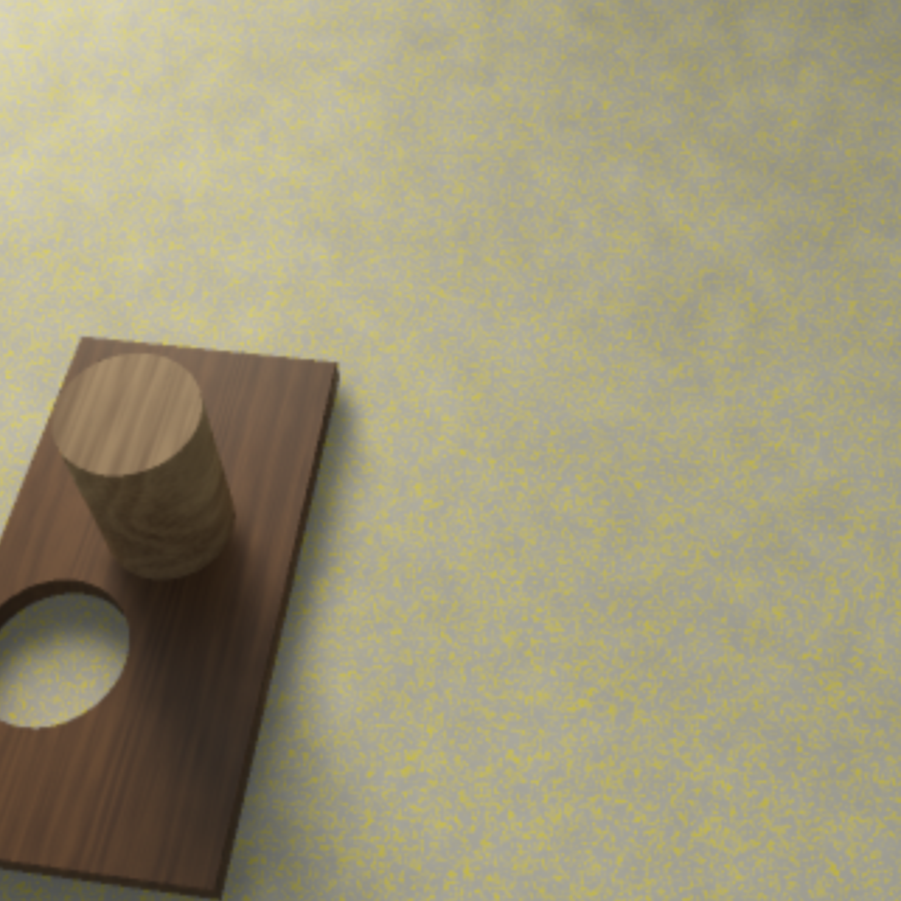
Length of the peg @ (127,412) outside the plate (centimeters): 6.1cm
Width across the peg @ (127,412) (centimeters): 4.1cm
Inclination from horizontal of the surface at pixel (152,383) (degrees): 0°
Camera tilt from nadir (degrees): 33°
